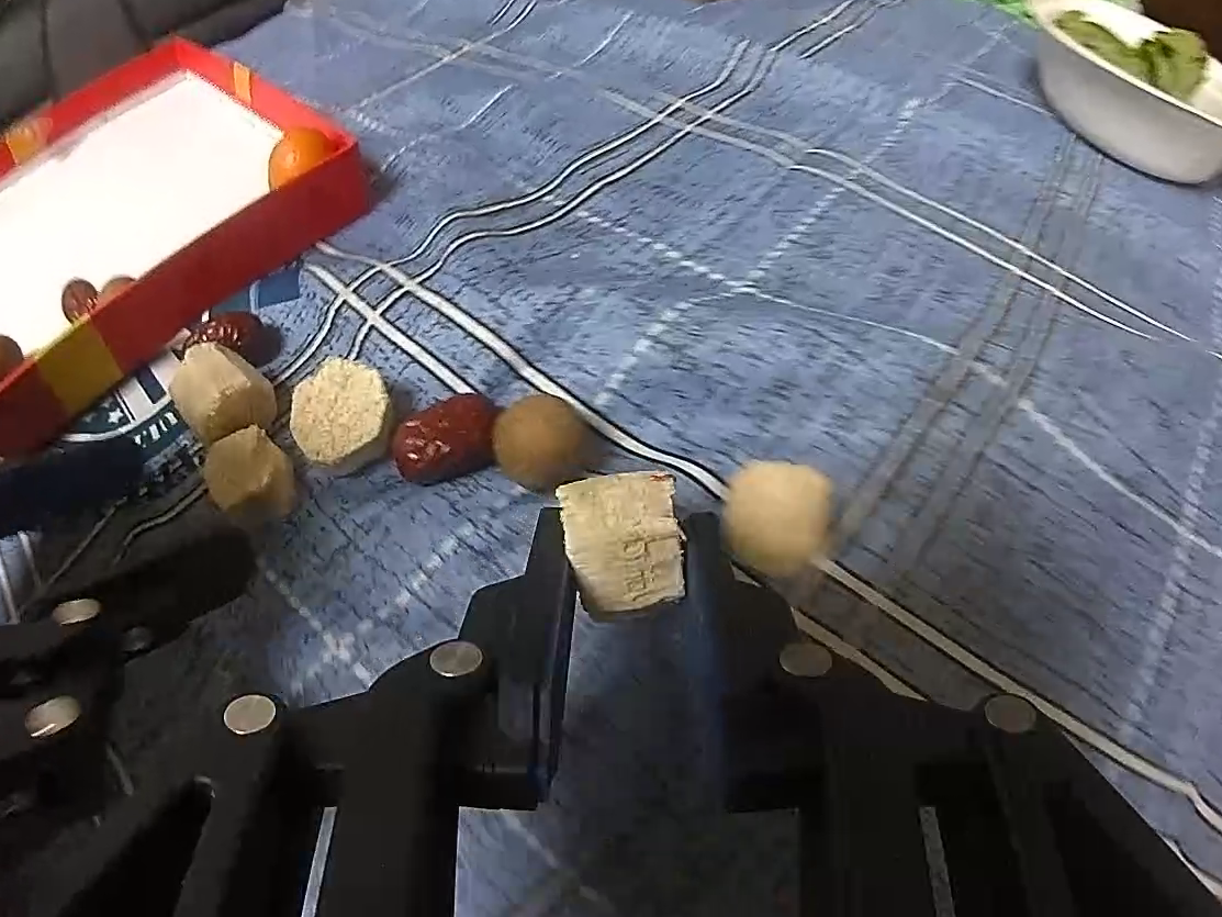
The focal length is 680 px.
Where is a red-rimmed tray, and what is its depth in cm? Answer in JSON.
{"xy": [141, 174], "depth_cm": 26.6}
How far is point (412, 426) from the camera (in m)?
0.154
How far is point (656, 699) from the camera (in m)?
0.124
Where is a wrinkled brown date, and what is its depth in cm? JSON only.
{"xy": [446, 442], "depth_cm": 15.3}
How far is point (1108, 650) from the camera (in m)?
0.117
